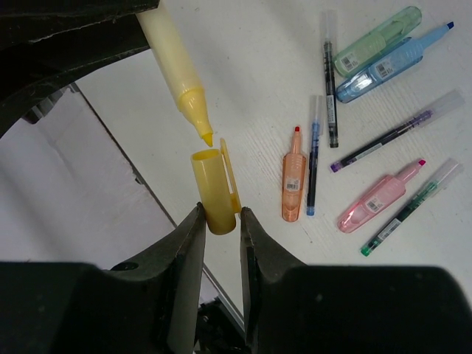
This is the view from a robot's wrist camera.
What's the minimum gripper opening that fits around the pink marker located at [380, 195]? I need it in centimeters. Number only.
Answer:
2.8
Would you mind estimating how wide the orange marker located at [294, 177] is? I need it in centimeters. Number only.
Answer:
2.6
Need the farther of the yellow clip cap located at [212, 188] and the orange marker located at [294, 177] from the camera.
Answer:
orange marker
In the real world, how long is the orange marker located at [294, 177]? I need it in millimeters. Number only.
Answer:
116
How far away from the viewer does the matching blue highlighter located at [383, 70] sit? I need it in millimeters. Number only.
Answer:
285
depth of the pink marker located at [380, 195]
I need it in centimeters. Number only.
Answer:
31.7
